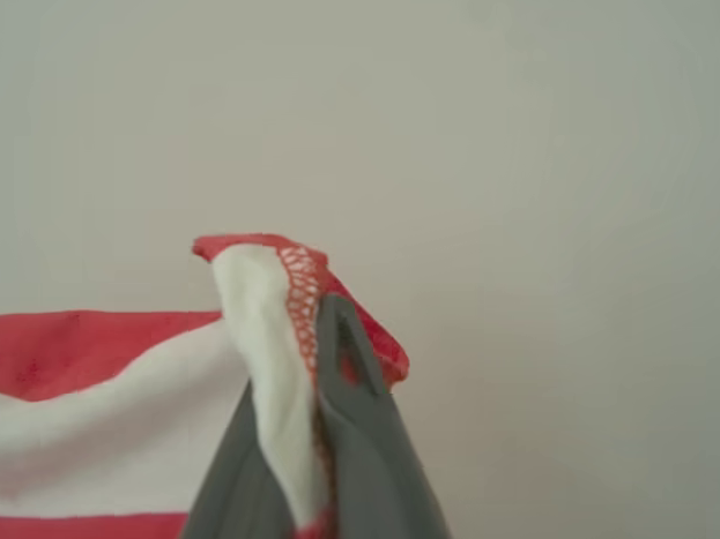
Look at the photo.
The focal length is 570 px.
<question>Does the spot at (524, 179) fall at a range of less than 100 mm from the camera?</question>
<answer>no</answer>
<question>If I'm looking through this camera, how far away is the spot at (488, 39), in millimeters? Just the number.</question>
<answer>305</answer>
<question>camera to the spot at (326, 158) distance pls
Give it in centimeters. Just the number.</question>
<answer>33.4</answer>
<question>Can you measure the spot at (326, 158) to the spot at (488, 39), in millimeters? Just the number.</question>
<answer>107</answer>
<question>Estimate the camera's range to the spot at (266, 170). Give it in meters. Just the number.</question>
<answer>0.345</answer>
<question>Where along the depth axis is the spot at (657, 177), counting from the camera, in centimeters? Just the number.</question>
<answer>26.1</answer>
